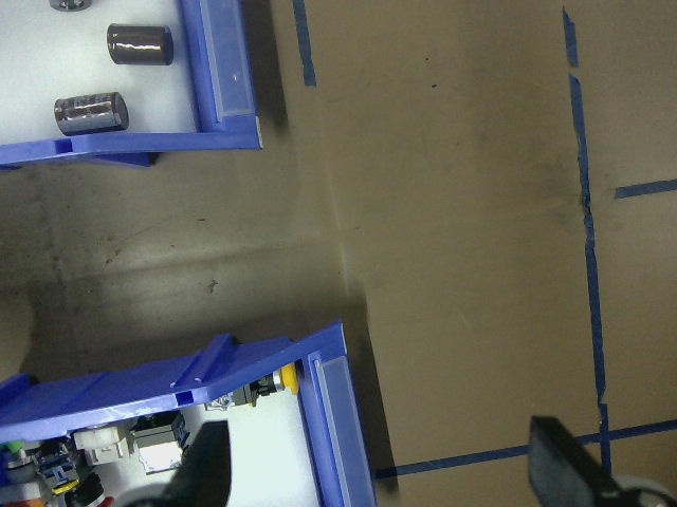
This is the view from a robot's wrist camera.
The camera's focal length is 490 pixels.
**Question:** Report the point-to-point distance between pixel 609,73 and pixel 629,205. Measure in centimeters. Use a full sentence.
**Answer:** The straight-line distance between pixel 609,73 and pixel 629,205 is 12.2 centimeters.

**Question:** How far off is pixel 595,264 from whoever took this picture? Measure in centimeters. Use a full sentence.
**Answer:** The distance between the lens and pixel 595,264 is 46.0 centimeters.

**Question:** Using depth, how far is pixel 595,264 from pixel 285,158? Measure in centimeters. Tell me briefly.
**Answer:** Straight-line distance, pixel 595,264 to pixel 285,158: 30.5 centimeters.

**Question:** I need the actual distance from pixel 589,447 to pixel 12,463, not the on-screen one. Measure in centimeters. Use a full sentence.
**Answer:** The direct distance between pixel 589,447 and pixel 12,463 works out to 52.0 centimeters.

**Question:** Distance of pixel 285,158 from the lens? Measure in centimeters. Use a full sentence.
**Answer:** Relative to the camera, pixel 285,158 sits at a depth of 43.5 centimeters.

**Question:** Farther one, pixel 589,447 or pixel 12,463? Use a full sentence.
**Answer:** Measured from the camera, the farther of pixel 589,447 and pixel 12,463 is pixel 589,447.

**Question:** Is distance camera to pixel 529,332 smaller than 30 centimeters?
**Answer:** No.

**Question:** Range to pixel 629,205? Measure in centimeters. Use a full sentence.
**Answer:** From the look of it, pixel 629,205 is 45.4 centimeters from the camera.

